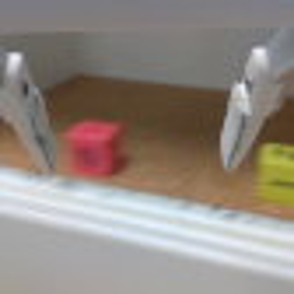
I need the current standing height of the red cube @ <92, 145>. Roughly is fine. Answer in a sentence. I'd say 4 cm.
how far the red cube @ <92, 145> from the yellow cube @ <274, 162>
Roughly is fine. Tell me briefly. 16 cm
